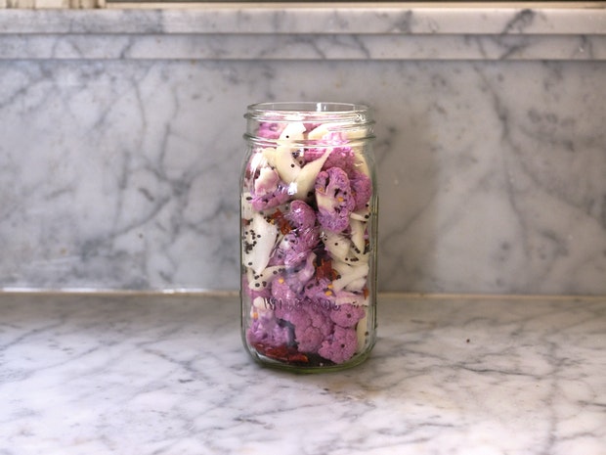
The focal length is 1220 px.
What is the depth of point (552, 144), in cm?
94.3
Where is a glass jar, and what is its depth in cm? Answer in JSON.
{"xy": [309, 235], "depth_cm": 79.2}
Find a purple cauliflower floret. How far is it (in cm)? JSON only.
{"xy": [298, 235], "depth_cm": 79.2}
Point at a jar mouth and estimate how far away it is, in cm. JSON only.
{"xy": [309, 112], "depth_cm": 84.9}
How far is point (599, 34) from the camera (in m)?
0.916
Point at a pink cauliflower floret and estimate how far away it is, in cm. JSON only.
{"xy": [333, 199], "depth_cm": 78.8}
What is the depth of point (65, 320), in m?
0.905
